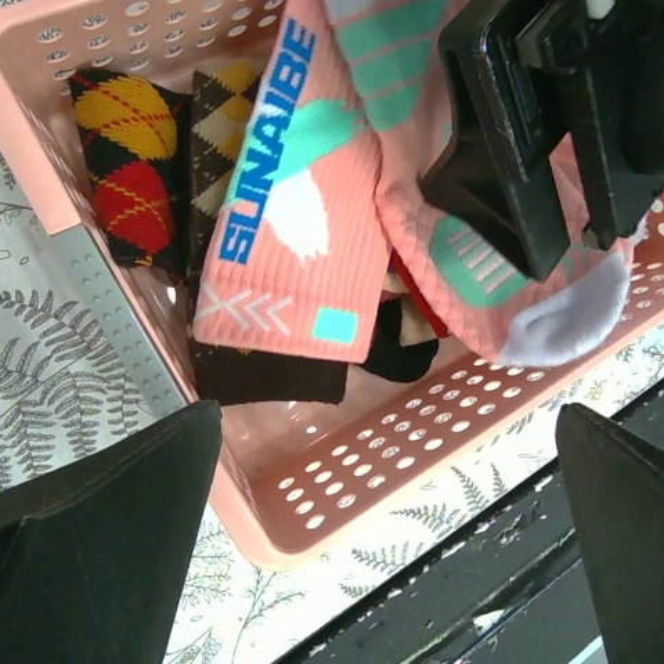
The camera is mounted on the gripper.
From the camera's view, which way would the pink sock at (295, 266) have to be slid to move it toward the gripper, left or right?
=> right
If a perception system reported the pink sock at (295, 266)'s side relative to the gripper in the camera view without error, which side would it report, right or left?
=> left
